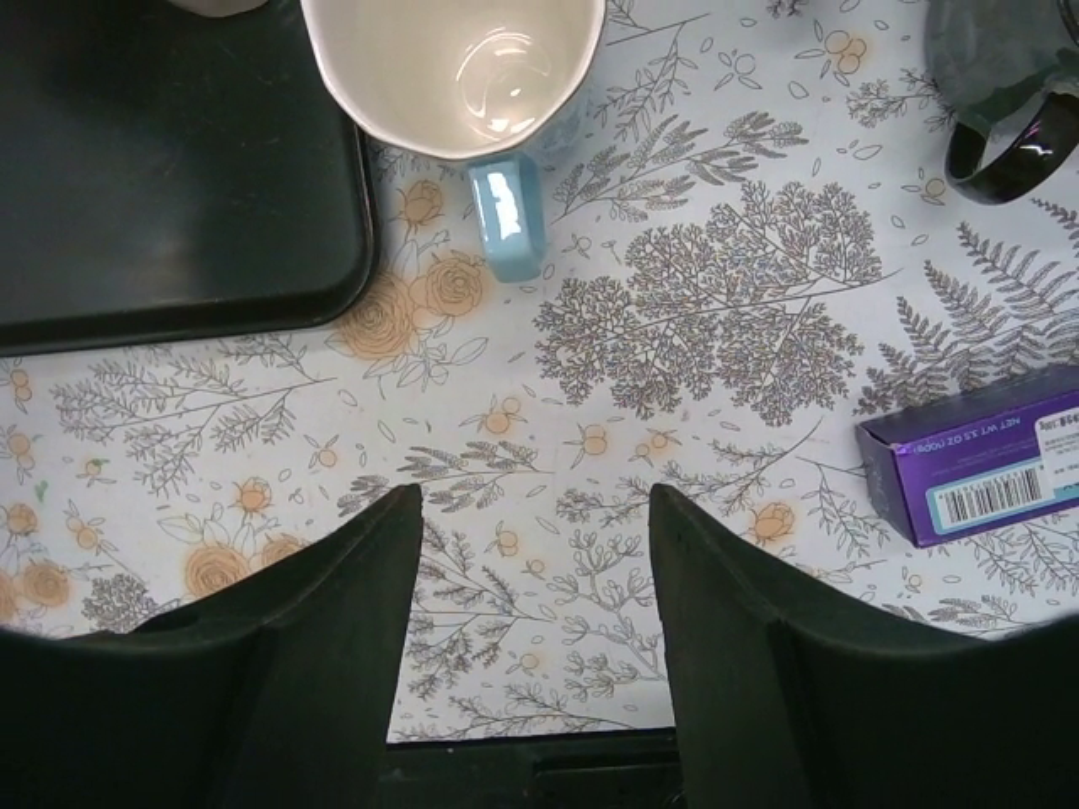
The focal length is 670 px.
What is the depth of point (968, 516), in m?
0.262
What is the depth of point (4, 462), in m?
0.354
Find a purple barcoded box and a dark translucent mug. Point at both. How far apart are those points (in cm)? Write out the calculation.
Purple barcoded box: at (975, 462), depth ≈ 25.7 cm
Dark translucent mug: at (998, 54), depth ≈ 22.0 cm
Difference in the image plane ≈ 14.1 cm
Depth difference = 25.7 − 22.0 = 3.7 cm
Distance = √(difference in the image plane² + depth difference²) = √(14.1² + 3.7²) = 14.6 cm
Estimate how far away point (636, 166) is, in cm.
28.5
